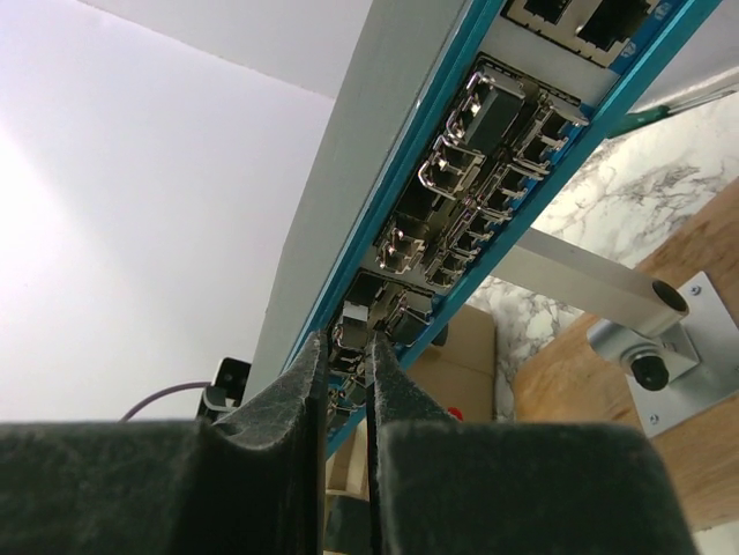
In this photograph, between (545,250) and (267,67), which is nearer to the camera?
(545,250)

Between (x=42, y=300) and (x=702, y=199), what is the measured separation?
3.097 ft

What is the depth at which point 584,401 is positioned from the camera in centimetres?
43.7

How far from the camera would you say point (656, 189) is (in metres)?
0.456

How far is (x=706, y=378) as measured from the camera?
32.1cm

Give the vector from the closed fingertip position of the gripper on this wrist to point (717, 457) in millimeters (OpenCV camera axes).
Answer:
(236, 98, 149)

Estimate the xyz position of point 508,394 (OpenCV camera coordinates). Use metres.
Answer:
(0.178, 0.150, 0.594)

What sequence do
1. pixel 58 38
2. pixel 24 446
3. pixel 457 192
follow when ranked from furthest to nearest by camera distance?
pixel 58 38, pixel 457 192, pixel 24 446

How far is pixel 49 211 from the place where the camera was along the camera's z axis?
0.767m

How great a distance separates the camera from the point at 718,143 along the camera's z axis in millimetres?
400

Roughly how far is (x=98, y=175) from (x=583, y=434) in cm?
91.4

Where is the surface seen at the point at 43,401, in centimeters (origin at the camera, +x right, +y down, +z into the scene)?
(-57.3, 21.0, 77.7)

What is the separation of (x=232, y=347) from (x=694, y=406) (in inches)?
27.68

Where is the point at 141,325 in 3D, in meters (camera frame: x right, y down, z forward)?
(-0.411, 0.079, 0.797)

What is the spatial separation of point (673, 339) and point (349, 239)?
1.028 ft

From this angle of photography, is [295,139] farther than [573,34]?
Yes

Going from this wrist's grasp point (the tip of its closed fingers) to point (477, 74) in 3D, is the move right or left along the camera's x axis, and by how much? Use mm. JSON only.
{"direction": "right", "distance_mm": 26}

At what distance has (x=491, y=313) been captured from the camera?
72.4 centimetres

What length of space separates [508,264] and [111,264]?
29.09 inches

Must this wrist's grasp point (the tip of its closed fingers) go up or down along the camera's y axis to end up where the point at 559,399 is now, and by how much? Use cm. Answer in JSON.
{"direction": "down", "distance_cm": 10.6}

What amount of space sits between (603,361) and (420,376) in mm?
221

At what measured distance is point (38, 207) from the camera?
30.10 inches

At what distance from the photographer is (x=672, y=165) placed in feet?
1.466

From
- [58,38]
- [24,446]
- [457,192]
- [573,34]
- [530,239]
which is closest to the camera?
[24,446]

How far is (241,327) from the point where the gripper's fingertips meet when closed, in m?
0.723

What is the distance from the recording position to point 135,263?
0.792m

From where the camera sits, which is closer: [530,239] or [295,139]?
[530,239]
